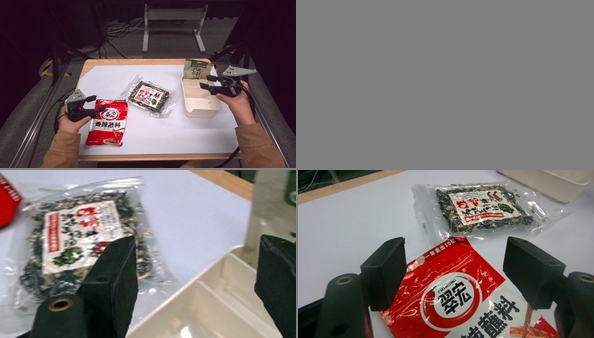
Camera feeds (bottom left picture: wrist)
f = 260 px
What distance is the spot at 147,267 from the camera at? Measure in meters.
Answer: ~0.313 m
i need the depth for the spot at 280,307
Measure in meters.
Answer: ~0.080 m
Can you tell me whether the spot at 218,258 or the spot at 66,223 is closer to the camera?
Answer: The spot at 218,258
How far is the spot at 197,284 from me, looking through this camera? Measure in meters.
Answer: ~0.251 m
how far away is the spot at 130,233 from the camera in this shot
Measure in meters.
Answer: ~0.351 m
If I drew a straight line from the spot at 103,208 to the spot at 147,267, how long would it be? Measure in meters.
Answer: ~0.127 m
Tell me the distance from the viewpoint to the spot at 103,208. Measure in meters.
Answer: ~0.385 m
